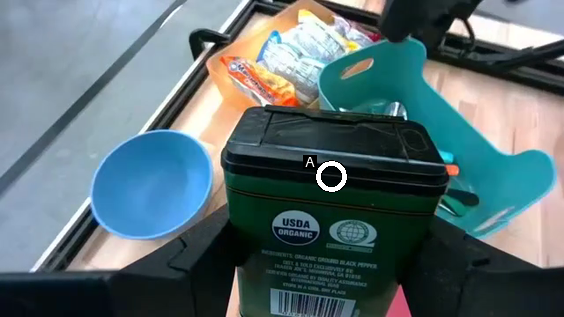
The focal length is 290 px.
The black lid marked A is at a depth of 6.7 centimeters.
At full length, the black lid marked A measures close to 5.2 centimeters.
